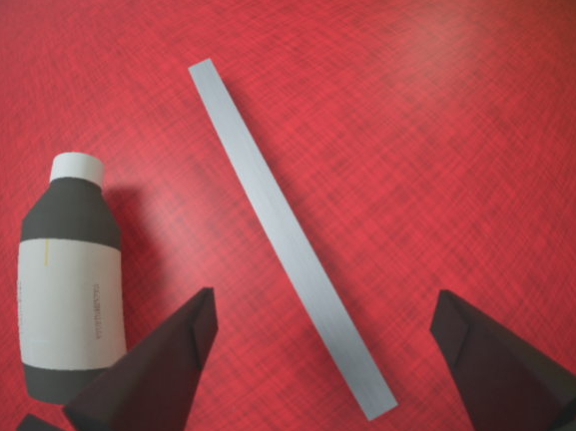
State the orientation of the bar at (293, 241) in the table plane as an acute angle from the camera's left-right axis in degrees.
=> 63
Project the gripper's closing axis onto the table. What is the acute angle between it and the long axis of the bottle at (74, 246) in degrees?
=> 82
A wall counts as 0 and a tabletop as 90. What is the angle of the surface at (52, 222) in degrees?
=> 66
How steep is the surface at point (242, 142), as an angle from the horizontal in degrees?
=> 0
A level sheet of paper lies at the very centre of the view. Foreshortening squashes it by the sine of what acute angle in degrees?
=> 74
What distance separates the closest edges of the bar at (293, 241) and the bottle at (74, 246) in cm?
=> 6.2
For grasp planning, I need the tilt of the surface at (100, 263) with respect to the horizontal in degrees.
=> 75
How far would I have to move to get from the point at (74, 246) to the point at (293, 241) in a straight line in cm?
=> 9.3
